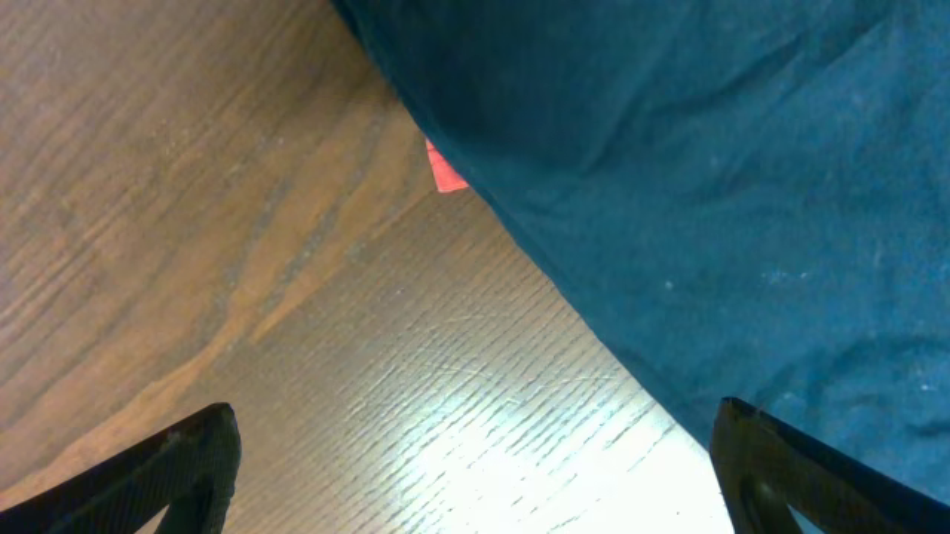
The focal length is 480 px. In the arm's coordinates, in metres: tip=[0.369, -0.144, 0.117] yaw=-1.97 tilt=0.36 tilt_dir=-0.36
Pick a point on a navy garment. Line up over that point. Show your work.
Navy garment: pixel (693, 141)
Where the gripper would land: (476, 322)
Gap right in the image ~ 0.091 m
Gap up in the image ~ 0.080 m
Image right, in the arm's axes = (cos(yaw), sin(yaw)) = (cos(-1.97), sin(-1.97)) = (-0.389, -0.921)
Image up, in the arm's axes = (-sin(yaw), cos(yaw)) = (0.921, -0.389)
Move = gap right * image right + gap up * image up = 0.091 * (-0.389, -0.921) + 0.080 * (0.921, -0.389) = (0.038, -0.115) m
Goal = tip + move = (0.369, -0.144) + (0.038, -0.115) = (0.407, -0.259) m
Length of the move = sqrt(0.038**2 + (-0.115)**2) = 0.121 m
Lined up already (within 0.02 m)? 0.121 >= 0.02, so no
